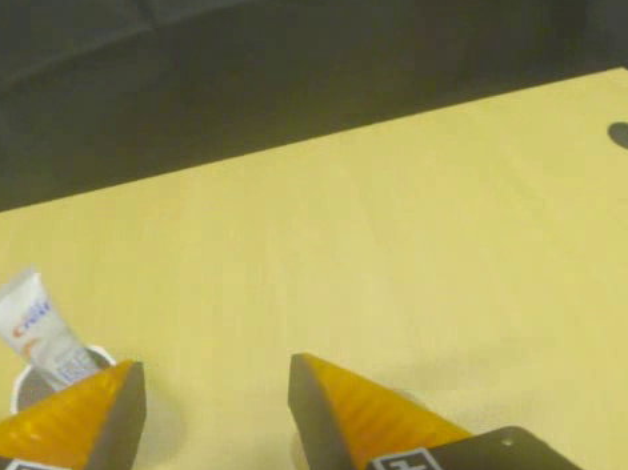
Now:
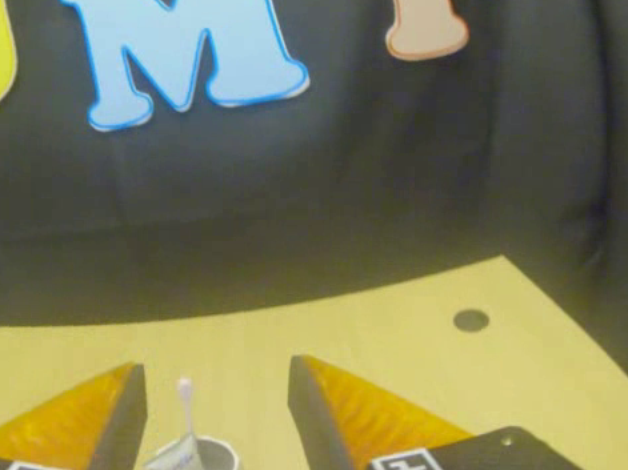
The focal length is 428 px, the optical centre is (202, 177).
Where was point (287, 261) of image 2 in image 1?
[379, 70]
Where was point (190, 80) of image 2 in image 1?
out of view
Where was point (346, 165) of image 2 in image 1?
out of view
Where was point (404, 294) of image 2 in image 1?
[532, 110]
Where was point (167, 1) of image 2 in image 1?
out of view
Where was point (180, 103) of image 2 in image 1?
out of view
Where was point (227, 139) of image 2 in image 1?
out of view
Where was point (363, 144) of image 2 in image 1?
out of view
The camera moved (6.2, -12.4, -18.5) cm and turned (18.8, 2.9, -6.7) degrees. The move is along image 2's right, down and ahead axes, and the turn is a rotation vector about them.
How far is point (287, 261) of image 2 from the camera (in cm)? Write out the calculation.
Match in image 1: (379, 70)
Lens distortion: too large to triangulate
Depth by eye ≈ 72.4 cm
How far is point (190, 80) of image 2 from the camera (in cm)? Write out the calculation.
Match in image 1: out of view, so can't triangulate
Depth by eye ≈ 65.8 cm
